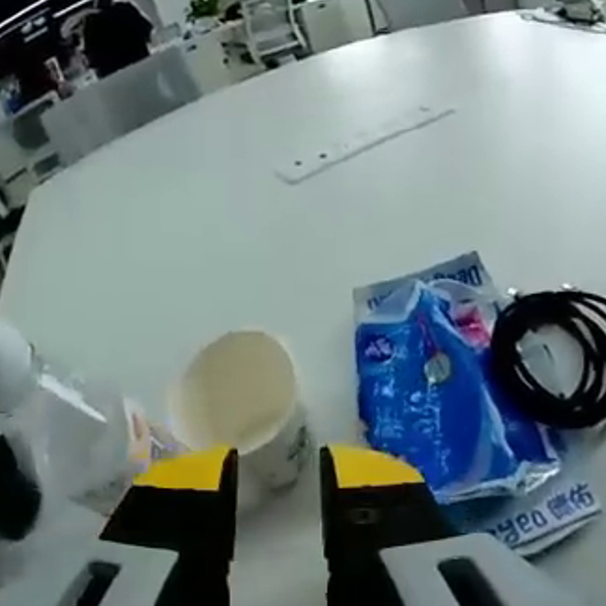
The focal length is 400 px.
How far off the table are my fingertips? 11.4 cm.
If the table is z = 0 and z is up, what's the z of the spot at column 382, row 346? 2.4 cm.
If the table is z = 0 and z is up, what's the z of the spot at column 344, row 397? 0.0 cm.
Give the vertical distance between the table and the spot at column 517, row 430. 1.9 cm.
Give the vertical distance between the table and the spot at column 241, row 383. 6.7 cm.
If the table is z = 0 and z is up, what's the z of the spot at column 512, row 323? 2.4 cm.
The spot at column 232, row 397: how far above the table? 6.4 cm.
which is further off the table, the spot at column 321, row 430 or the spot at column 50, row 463 The spot at column 50, row 463.
